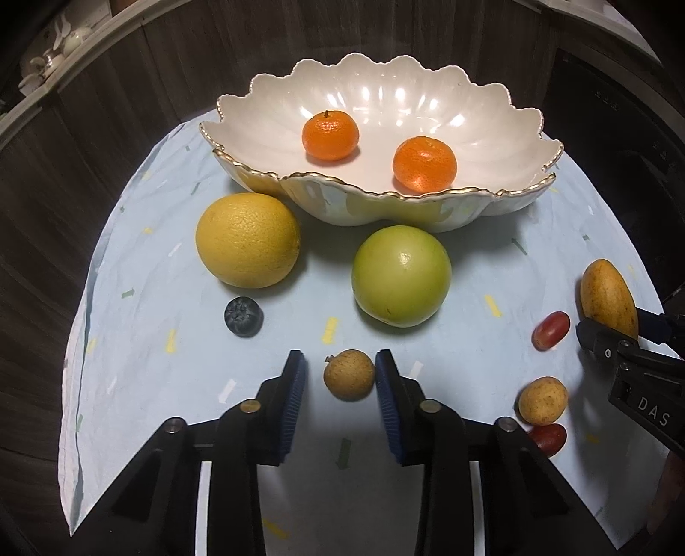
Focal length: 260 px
Q1. 0.2 m — is the point at (368, 475) closer than that to the camera?
A1. Yes.

Q2. From this vantage point, how far off is the point at (224, 259)? Answer in a sentence.
A2. Seen from the camera, the point at (224, 259) lies at a depth of 0.118 m.

Q3. Camera distance of the point at (199, 103)? Answer in a sentence.
A3. Relative to the camera, the point at (199, 103) sits at a depth of 0.448 m.

Q4. Tell me the distance from the viewpoint to the point at (318, 480). Answer in a sentence.
A4. The camera sees the point at (318, 480) at a depth of 0.099 m.

Q5. Give the 3D distance separating the point at (553, 286) and the point at (318, 480). Answer in a sentence.
A5. A straight line from the point at (553, 286) to the point at (318, 480) would be 0.185 m long.

Q6. What distance is the point at (553, 286) from the camera at? Answer in a sentence.
A6. From the lens, the point at (553, 286) is about 0.137 m away.

